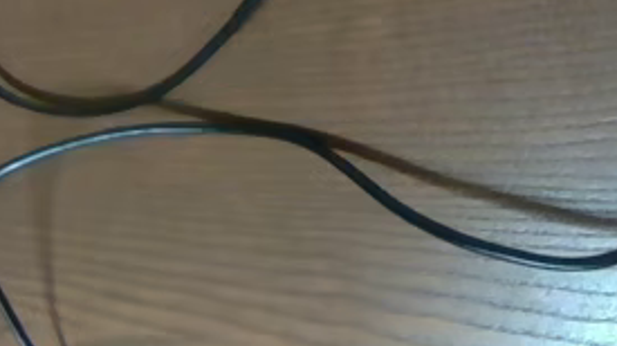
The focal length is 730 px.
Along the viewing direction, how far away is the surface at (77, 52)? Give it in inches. The surface at (77, 52) sits about 13.6in away.
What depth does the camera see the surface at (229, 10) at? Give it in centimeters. I'd estimate 29.2cm.
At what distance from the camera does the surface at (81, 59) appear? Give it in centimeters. Estimated at 34.6cm.
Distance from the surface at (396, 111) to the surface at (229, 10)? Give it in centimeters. Just about 8.1cm.
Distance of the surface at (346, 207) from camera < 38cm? Yes.
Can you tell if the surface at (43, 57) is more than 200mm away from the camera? Yes.
